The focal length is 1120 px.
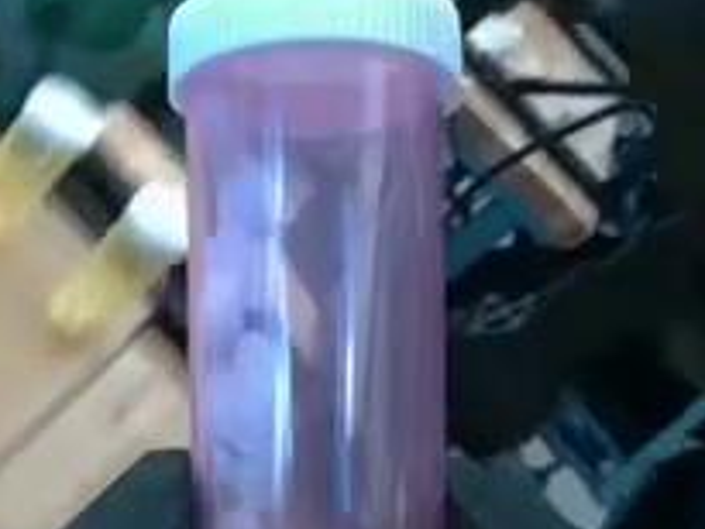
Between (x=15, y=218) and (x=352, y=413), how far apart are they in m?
0.328

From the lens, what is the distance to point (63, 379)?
1.261 feet

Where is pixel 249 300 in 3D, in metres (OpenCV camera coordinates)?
(-0.010, 0.003, 0.101)

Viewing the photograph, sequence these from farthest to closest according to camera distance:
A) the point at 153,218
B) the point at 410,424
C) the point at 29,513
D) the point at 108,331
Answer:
the point at 29,513 → the point at 108,331 → the point at 153,218 → the point at 410,424

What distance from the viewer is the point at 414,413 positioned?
10.1 centimetres

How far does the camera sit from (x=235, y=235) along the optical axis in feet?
0.335

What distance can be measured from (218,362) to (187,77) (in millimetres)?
28

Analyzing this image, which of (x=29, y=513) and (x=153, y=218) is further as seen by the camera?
(x=29, y=513)

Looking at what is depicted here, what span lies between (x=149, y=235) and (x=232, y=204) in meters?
0.282

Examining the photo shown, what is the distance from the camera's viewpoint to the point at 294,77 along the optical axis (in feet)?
0.332

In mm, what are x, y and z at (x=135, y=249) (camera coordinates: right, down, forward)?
(-76, -5, 381)

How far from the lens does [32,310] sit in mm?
394

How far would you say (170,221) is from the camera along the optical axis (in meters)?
0.383

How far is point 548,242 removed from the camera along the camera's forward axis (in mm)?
1668

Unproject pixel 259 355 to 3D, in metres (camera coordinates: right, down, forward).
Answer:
(-0.009, 0.008, 0.100)

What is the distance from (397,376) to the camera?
0.330 ft

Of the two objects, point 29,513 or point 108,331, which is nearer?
point 108,331

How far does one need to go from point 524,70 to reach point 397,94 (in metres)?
1.819

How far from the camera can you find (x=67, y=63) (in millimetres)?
558

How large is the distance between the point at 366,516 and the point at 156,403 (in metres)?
0.579

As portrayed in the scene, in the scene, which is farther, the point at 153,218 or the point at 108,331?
the point at 108,331

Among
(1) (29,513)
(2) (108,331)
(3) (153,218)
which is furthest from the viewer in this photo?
(1) (29,513)
